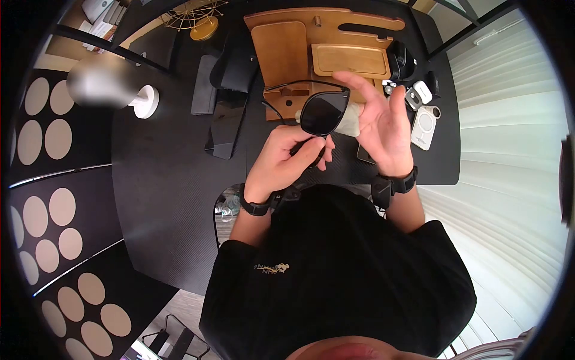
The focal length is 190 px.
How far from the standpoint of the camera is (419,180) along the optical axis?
24.58 inches

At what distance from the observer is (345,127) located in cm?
24.0

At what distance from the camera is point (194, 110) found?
0.386m

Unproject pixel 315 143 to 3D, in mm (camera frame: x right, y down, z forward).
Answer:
(27, -45, 219)

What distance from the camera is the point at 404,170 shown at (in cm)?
25.3

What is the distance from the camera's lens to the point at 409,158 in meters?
0.237

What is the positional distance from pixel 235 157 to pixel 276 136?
22.3 centimetres

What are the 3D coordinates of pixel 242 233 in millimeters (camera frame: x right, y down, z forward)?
(-101, 105, 347)

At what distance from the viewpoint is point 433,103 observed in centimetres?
34.5

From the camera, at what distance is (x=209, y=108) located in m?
0.384

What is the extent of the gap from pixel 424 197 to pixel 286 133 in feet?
2.311

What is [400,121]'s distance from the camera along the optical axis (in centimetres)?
17.8

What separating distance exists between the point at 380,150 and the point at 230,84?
352mm

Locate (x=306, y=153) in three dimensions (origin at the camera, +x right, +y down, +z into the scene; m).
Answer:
(0.015, -0.032, 0.215)

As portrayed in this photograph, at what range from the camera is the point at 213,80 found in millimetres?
362
